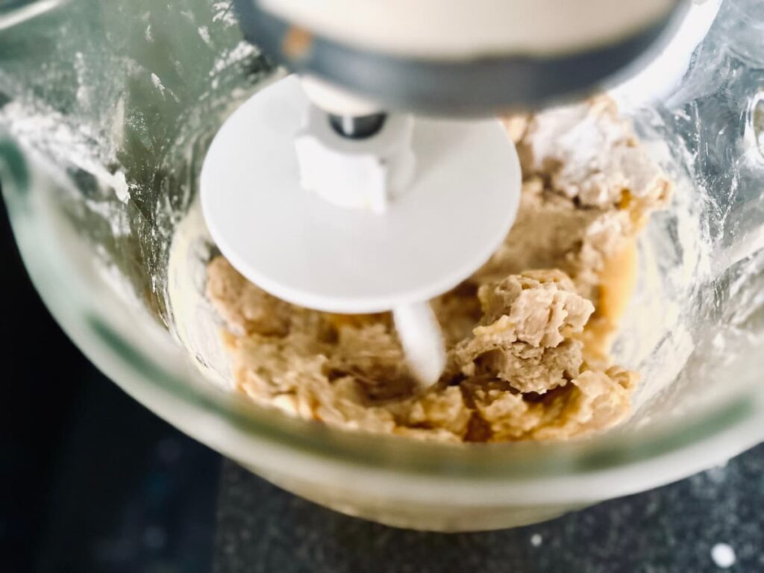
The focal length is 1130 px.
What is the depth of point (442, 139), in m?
0.348
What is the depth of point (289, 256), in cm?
33.2
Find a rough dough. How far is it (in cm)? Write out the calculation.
Position in the image: (486, 315)
Opposite edges: (260, 404), (669, 193)
Size in pixels = √((669 - 260)² + (404 - 193)²) = 460 px
Real size ≈ 16.8 cm
Distance from the camera = focal length · real size / size in pixels = 1130 · 16.8 / 460 = 41.3 cm
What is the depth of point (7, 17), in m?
0.342
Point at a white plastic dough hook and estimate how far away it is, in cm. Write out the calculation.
Position in the image: (358, 211)
Opposite edges: (202, 177), (503, 239)
Size in pixels = √((503 - 202)² + (239 - 177)²) = 307 px
Real size ≈ 9.1 cm
Distance from the camera = focal length · real size / size in pixels = 1130 · 9.1 / 307 = 33.5 cm
